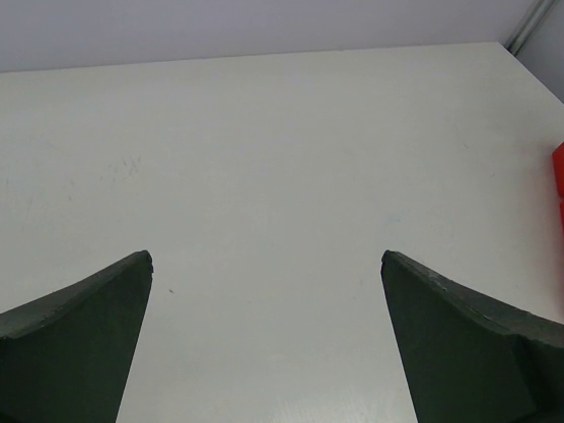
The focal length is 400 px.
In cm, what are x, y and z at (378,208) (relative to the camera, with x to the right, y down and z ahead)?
(13.6, -0.4, 56.3)

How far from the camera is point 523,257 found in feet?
1.823

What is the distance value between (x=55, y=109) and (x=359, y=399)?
1.855 feet

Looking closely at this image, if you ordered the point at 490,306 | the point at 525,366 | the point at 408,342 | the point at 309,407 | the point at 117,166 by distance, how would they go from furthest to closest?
the point at 117,166, the point at 309,407, the point at 408,342, the point at 490,306, the point at 525,366

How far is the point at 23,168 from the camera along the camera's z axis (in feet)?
1.661

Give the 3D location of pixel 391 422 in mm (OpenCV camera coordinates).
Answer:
(110, 213, 401)

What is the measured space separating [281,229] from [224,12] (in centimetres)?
39.0

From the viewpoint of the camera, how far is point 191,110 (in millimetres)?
620

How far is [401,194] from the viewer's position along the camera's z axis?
0.587 meters

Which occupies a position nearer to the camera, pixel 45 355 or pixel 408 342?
pixel 45 355

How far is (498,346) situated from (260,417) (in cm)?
36.1

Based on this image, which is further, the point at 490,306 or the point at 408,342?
the point at 408,342

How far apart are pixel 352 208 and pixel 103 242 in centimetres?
32.4

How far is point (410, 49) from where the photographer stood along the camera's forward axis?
0.831 m

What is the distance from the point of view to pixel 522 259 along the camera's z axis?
55.3 cm

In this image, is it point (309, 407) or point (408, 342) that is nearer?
point (408, 342)

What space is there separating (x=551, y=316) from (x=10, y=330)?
1.949ft

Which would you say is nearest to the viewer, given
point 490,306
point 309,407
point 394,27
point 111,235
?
point 490,306

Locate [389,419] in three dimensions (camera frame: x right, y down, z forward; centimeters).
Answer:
(10.8, 21.1, 40.2)

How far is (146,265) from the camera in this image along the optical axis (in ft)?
0.464

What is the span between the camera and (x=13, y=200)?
477 millimetres

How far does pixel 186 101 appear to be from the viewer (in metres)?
0.629

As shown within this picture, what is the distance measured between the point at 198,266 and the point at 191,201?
0.313 feet
